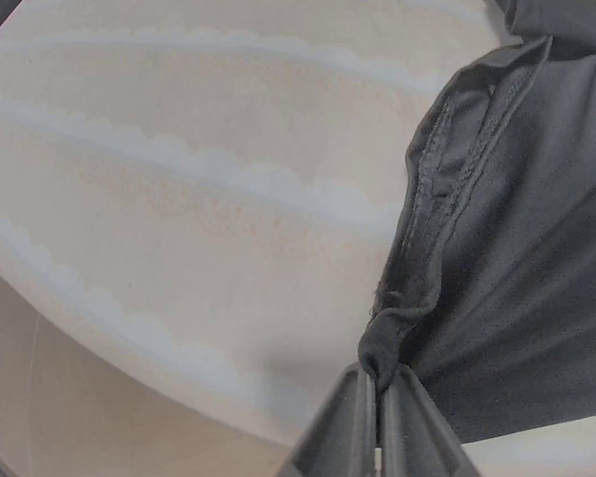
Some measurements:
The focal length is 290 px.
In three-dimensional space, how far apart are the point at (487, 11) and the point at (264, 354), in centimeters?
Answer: 22.7
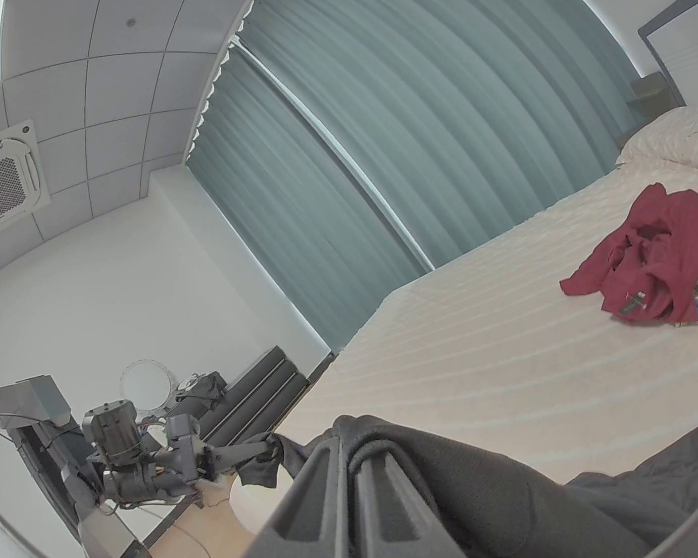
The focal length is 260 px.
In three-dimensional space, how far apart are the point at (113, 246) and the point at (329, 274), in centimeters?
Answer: 233.4
